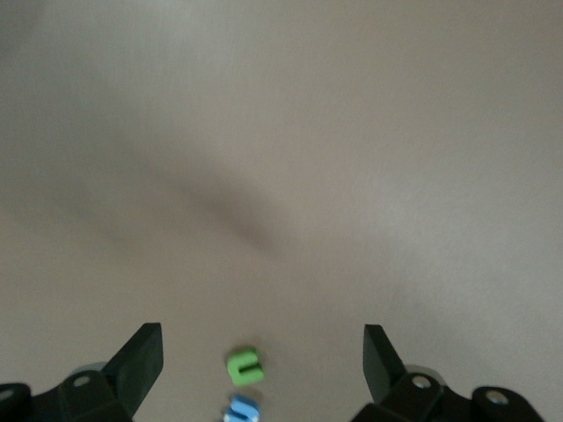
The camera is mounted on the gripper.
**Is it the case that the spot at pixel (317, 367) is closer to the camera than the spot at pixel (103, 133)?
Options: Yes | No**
No

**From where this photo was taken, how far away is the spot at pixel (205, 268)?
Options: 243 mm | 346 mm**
243 mm

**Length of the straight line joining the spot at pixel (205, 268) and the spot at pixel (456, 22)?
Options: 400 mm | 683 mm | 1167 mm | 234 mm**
234 mm

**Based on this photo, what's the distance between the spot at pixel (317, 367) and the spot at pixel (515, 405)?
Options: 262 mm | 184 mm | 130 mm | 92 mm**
184 mm

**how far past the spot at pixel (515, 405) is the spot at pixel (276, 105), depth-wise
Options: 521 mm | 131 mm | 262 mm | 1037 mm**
131 mm

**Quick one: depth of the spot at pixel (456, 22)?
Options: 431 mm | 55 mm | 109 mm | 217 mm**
217 mm

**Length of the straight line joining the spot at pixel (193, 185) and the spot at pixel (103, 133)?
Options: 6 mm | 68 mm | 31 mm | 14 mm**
68 mm

